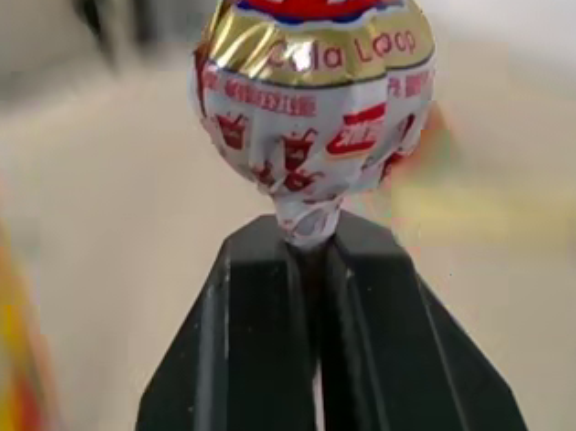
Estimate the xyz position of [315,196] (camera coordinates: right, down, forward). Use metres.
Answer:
(0.003, -0.002, 0.080)

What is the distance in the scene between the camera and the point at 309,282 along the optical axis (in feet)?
0.278

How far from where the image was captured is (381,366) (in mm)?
67

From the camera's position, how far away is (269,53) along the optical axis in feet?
0.243

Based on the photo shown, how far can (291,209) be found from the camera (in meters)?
0.082

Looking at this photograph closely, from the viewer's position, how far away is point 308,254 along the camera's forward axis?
0.085 meters

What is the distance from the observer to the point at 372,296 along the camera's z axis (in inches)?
2.95

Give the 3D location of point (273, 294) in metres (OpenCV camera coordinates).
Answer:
(-0.002, 0.008, 0.076)

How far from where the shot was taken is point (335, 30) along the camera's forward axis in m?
0.075

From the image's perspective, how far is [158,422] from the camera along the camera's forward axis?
6.5 centimetres

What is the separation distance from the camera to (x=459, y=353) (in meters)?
0.070

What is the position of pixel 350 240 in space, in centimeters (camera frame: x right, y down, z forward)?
(0.7, 0.3, 8.4)
